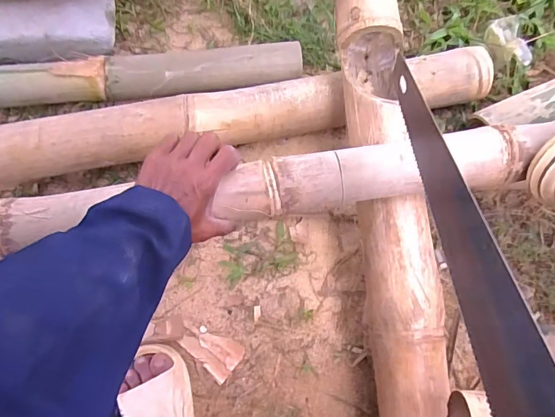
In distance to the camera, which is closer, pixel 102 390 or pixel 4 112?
pixel 102 390

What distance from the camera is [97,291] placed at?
321mm

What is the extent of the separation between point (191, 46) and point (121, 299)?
0.518 m

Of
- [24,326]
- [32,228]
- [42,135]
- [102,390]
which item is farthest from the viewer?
[42,135]

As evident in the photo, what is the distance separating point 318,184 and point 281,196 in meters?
0.044

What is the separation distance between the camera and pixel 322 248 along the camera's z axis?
25.64 inches

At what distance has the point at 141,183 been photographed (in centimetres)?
42.7

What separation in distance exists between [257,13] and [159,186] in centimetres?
44.6

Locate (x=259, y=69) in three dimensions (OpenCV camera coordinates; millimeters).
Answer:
(-28, -218, 650)

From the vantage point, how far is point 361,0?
566 millimetres

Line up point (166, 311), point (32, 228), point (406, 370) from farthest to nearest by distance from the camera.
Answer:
1. point (166, 311)
2. point (406, 370)
3. point (32, 228)

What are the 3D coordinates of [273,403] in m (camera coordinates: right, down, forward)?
(-0.006, 0.278, 0.593)

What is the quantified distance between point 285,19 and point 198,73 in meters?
0.204

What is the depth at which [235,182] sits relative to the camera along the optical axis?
0.467m

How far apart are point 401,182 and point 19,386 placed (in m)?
0.404

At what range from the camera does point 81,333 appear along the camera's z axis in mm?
302

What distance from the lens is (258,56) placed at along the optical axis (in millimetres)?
643

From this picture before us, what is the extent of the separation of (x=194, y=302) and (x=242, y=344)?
96 millimetres

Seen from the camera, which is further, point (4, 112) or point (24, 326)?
point (4, 112)

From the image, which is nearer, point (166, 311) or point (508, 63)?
point (166, 311)

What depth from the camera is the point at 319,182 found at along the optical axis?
1.532 ft

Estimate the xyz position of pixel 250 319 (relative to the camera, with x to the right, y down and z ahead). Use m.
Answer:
(-0.040, 0.166, 0.618)

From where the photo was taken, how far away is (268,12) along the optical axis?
726 mm
